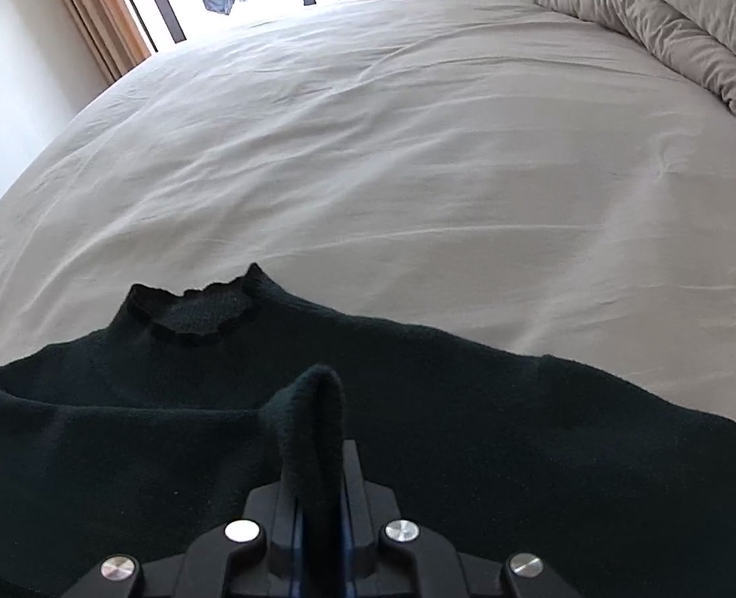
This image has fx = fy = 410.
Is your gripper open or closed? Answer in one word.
Closed

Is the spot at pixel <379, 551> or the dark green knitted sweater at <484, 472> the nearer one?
Comparing the spot at pixel <379, 551> and the dark green knitted sweater at <484, 472>, the smaller distance from the camera belongs to the spot at pixel <379, 551>.

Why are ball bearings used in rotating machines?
They reduce friction between moving parts so that they turn smoothly.

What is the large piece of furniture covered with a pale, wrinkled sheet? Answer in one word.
Bed

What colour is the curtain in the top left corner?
The curtain is brown.

